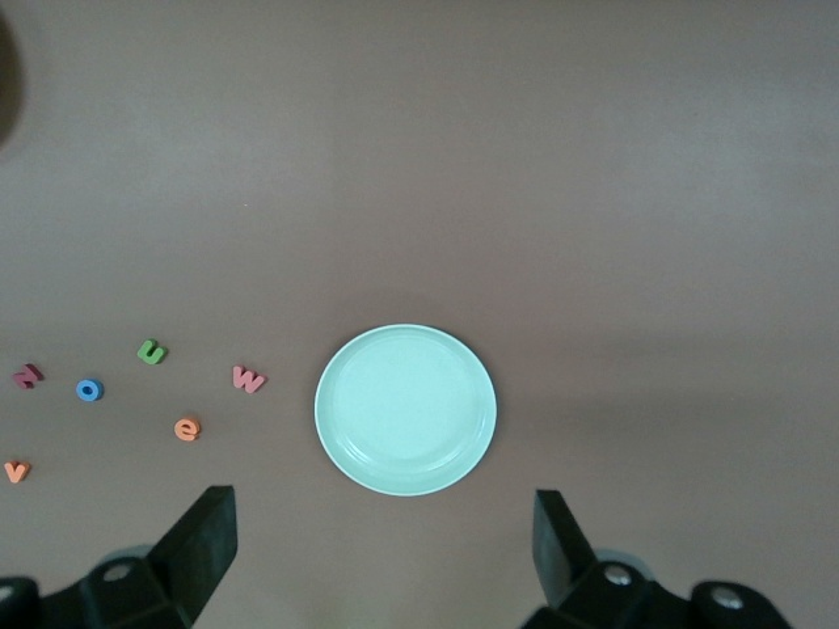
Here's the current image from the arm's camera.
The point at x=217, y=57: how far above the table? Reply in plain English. Its height is 0.0 cm.
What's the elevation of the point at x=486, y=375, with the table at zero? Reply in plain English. It's 2.3 cm up.
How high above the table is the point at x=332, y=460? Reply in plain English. It's 2.0 cm up.
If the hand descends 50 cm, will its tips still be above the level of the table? No
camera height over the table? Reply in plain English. The camera is at 55.2 cm.
